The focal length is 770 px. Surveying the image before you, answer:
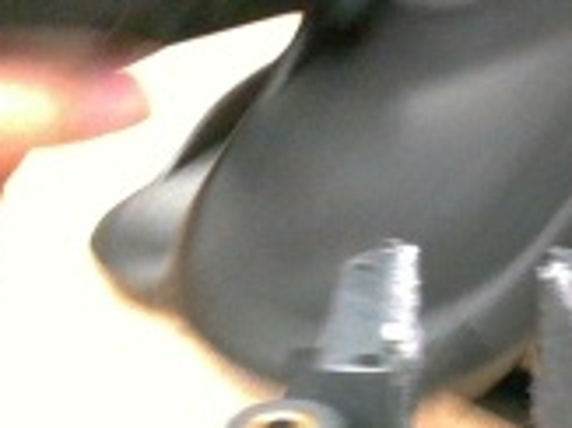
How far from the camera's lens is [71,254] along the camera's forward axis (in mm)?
360

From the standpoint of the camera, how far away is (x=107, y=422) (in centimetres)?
26.7

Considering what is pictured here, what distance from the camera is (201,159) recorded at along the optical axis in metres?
0.380

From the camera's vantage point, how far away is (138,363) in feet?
0.966

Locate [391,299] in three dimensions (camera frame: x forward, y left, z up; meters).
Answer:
(0.091, -0.013, -0.010)

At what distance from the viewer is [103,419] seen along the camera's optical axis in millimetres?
268

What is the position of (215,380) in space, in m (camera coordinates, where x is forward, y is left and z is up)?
(0.284, 0.025, -0.062)

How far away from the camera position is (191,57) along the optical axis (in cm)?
59.8

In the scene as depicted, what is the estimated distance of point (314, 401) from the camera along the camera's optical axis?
0.241ft

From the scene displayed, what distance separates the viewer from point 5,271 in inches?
13.77

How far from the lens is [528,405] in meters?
0.253
